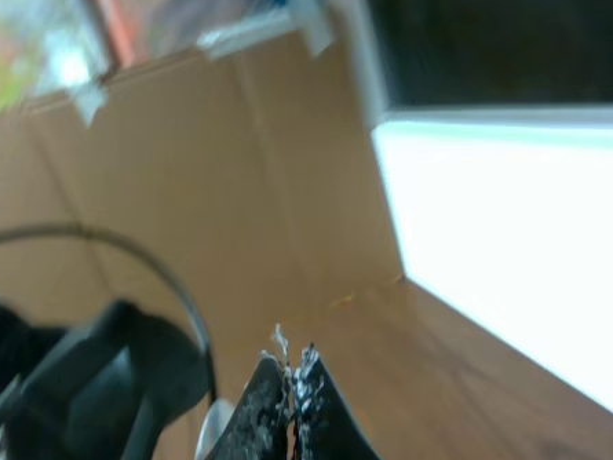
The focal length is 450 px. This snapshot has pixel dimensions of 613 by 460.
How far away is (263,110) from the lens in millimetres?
881

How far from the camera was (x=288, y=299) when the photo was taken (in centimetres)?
99.2

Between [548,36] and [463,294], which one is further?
[463,294]

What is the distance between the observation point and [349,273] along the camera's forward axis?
1017 millimetres

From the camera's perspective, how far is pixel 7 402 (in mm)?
218

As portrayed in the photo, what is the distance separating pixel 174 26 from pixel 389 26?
0.419 m

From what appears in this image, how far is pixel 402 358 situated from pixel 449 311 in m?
0.156

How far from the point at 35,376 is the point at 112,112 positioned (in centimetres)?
69.1

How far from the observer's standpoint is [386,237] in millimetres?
1019

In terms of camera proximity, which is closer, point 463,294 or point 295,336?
point 463,294

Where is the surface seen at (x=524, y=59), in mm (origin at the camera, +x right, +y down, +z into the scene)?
(286, -224, 602)

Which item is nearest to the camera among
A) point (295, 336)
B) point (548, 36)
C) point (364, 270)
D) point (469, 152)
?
point (548, 36)

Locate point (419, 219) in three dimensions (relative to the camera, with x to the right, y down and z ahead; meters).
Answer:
(0.223, -0.020, 0.901)

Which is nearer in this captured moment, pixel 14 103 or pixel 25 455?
pixel 25 455

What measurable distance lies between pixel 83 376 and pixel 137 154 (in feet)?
2.243

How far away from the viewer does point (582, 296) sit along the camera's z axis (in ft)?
1.851

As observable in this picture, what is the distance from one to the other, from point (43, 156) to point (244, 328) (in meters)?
0.528

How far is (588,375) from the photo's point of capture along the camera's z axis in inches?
23.68

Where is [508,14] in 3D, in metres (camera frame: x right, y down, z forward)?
(0.267, -0.285, 0.604)

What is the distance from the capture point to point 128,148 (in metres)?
0.825

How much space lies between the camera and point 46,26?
2.442 feet

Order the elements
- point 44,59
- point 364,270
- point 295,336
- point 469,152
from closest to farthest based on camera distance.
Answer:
point 469,152 < point 44,59 < point 295,336 < point 364,270

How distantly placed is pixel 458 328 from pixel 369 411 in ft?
0.798
